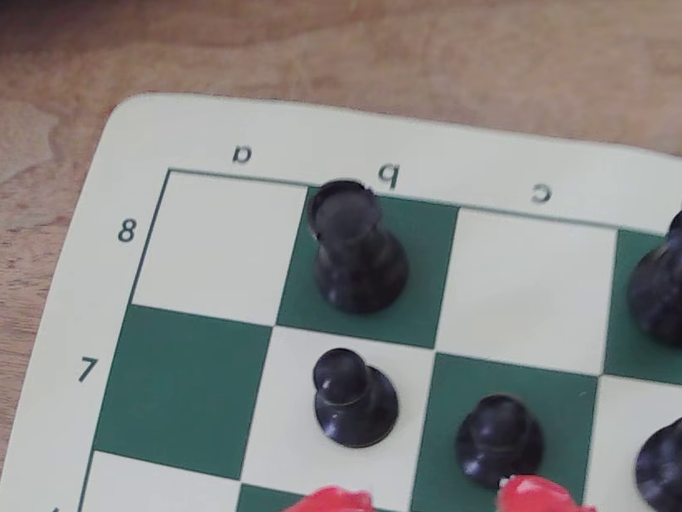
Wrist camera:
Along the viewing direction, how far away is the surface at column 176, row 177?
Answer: 25.9 cm
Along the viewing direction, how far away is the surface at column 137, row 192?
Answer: 25.9 cm
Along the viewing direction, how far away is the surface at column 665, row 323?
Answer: 21.8 cm
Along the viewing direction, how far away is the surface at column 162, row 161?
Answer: 26.2 cm
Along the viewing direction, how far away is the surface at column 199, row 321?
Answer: 24.1 cm
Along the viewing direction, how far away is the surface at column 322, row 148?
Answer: 25.6 cm
